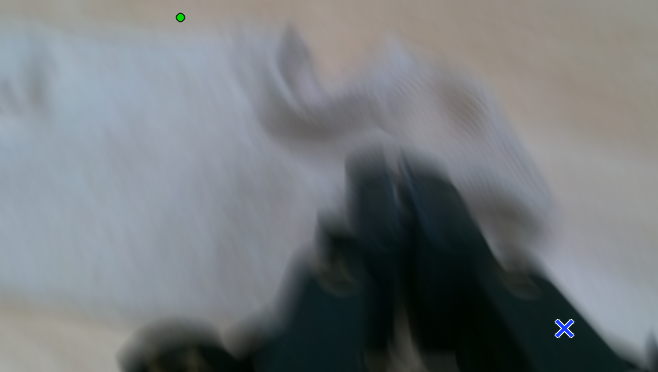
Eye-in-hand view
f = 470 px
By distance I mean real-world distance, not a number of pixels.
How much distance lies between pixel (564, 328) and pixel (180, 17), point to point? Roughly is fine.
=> 137 mm
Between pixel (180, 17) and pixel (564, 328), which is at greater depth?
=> pixel (180, 17)
